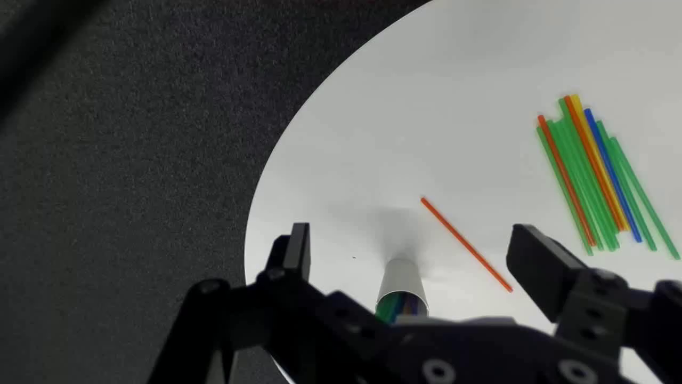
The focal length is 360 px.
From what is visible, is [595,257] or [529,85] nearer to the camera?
[529,85]

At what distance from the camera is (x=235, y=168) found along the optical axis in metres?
1.528

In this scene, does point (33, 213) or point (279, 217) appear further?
point (33, 213)

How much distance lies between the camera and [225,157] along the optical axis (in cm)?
151.3

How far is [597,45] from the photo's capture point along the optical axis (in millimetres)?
486

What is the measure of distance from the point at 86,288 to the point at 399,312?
205.4 cm

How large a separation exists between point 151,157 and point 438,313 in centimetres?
136.1

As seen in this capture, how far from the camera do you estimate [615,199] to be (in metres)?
0.567

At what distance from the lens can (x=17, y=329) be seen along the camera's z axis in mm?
2292

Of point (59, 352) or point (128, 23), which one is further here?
point (59, 352)

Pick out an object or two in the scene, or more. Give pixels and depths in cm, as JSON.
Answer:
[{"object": "white cup", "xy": [403, 280], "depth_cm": 60.9}]

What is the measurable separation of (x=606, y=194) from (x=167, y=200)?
1.610 m

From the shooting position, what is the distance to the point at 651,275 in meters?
0.611

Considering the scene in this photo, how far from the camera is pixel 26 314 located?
2208 mm

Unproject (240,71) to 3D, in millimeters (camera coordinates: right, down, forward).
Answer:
(-352, -444, 1346)

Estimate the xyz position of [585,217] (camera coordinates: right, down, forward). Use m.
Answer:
(0.402, 0.042, 0.587)

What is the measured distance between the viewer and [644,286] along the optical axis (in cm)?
62.2

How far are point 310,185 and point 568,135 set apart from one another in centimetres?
41.1
